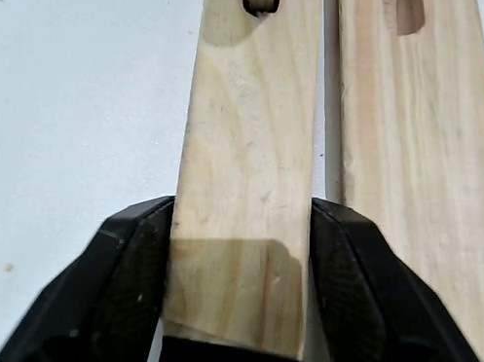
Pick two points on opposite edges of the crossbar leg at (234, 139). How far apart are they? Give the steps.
Real size ≈ 4.0 cm
Edges: (185, 136), (312, 146)
Size in pixels = √((312 − 185)² + (146 − 136)²) = 127 px
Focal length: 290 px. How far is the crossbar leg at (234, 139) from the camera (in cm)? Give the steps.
Depth = focal length × real size / size in pixels = 290 × 4.0 / 127 = 9.1 cm
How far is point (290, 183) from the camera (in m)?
0.09
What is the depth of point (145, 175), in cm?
10.7
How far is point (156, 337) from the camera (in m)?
0.09
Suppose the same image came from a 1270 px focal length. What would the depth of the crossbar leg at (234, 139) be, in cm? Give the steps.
Depth = focal length × real size / size in pixels = 1270 × 4.0 / 127 = 40.0 cm
